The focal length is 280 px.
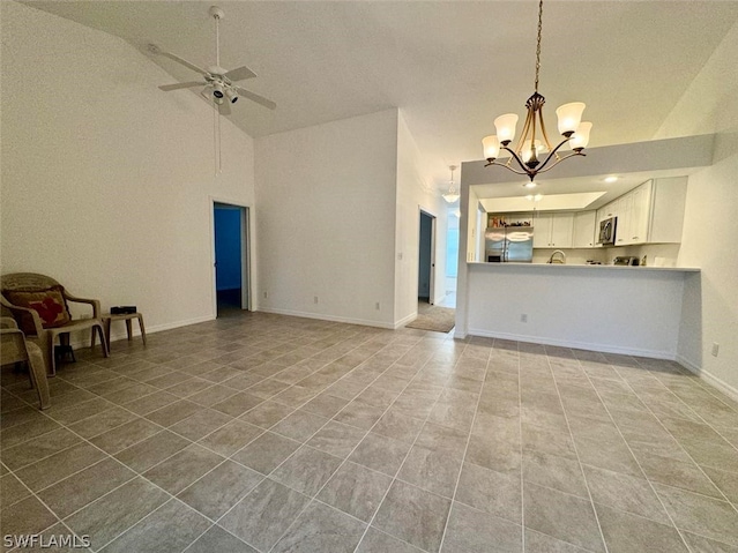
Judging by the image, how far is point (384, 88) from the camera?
12.7 ft

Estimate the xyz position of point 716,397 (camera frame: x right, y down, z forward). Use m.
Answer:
(3.02, 1.06, 2.44)

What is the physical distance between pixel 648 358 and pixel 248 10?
19.7 ft

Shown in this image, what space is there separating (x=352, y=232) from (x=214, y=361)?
2.78 meters

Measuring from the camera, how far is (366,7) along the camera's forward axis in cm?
279

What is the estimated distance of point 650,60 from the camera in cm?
300

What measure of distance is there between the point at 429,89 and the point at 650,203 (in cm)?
314

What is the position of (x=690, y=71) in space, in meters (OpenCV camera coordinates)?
(3.53, -2.26, 3.08)

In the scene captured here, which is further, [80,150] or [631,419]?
[80,150]

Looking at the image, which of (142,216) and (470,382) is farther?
(142,216)

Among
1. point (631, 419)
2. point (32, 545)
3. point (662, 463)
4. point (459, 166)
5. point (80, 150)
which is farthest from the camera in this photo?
point (459, 166)

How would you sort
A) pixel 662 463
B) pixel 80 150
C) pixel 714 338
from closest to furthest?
pixel 662 463 < pixel 714 338 < pixel 80 150

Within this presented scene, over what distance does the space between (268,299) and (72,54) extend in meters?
4.19

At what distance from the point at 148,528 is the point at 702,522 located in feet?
8.25

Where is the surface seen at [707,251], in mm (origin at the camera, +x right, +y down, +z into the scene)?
(3491, -261, 2891)

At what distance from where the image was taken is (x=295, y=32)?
3215 millimetres

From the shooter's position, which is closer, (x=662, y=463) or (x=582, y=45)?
(x=662, y=463)

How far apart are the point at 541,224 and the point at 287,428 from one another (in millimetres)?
6459

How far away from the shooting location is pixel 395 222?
14.5 feet

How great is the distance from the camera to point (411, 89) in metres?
3.83

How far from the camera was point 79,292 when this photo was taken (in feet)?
11.4

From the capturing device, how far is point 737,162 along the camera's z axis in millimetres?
2524

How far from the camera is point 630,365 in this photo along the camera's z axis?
3.14 metres
